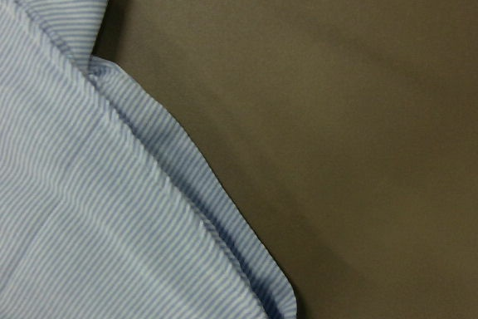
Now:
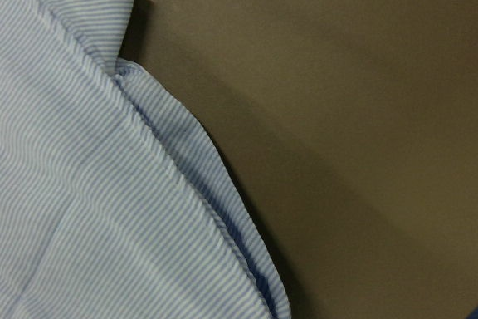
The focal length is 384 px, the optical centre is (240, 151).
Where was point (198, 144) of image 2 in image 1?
[183, 150]
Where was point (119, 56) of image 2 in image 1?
[94, 54]
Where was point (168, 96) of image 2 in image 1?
[149, 99]
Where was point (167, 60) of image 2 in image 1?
[148, 60]
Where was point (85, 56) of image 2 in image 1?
[55, 55]
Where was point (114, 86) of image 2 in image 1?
[87, 89]
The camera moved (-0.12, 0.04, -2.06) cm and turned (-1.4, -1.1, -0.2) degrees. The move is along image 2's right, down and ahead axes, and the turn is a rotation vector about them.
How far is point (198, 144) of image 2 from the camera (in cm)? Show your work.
Same point in image 1: (183, 150)
Lens distortion: small
Without the rotation = (183, 150) rotated by (1.4, 1.1, 0.2) degrees = (191, 140)
Parallax in x = 191 - 198 = -7 px, too small to triangulate
Estimated depth ~ 18.9 cm
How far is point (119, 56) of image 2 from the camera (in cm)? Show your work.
Same point in image 1: (94, 54)
Lens distortion: small
Without the rotation = (94, 54) rotated by (1.4, 1.1, 0.2) degrees = (102, 44)
Parallax in x = 102 - 119 = -17 px
Pixels from centre = 102 - 240 = -138 px
Depth = (focal length * move right - pixels from centre * move ahead) / parallax = (384 * (-0.12) - (-138) * (-2.06)) / (-17) = (-46.08 - 284.28) / (-17) = -330.36 / (-17) = 19.4 cm
